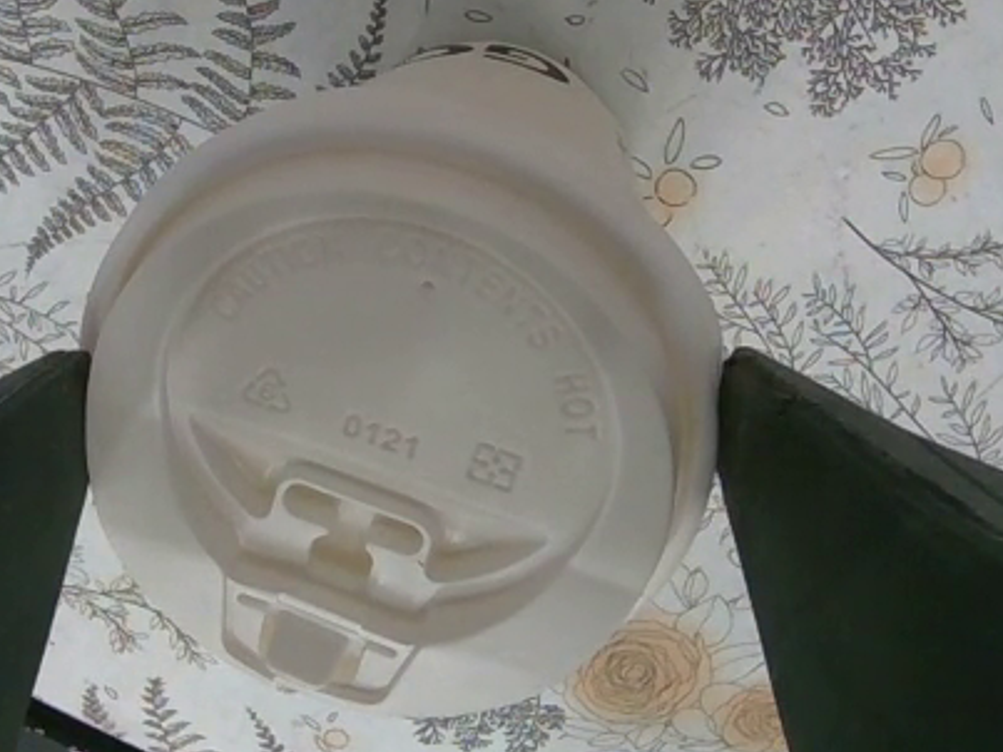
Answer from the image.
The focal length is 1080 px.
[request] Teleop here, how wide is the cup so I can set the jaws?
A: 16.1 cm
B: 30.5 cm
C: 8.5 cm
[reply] C
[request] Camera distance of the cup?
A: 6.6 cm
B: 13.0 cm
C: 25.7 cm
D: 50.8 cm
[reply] B
